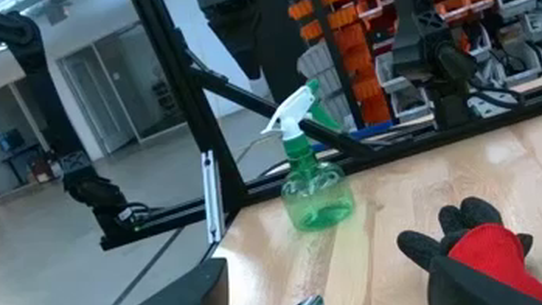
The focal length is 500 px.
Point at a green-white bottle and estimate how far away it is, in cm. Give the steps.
Pixel: (317, 196)
Edge pixels: (286, 99), (326, 226)
Apparent size = √((326 − 286)² + (226 − 99)²) = 133 px
Actual size ≈ 16.4 cm
Distance = focal length × actual size / apparent size = 500 × 16.4 / 133 = 61.7 cm
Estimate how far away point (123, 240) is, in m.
0.905
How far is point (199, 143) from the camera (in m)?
0.796
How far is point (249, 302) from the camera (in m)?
0.531
